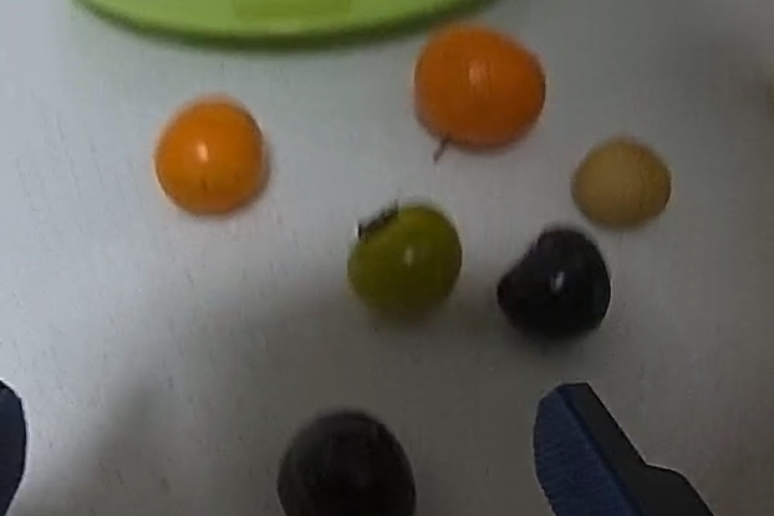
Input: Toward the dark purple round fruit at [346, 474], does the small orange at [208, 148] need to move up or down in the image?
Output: down
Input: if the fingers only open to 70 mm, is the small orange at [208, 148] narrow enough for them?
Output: yes
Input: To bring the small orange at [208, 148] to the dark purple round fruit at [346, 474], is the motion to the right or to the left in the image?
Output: right
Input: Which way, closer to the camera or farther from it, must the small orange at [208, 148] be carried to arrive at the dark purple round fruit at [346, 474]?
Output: closer
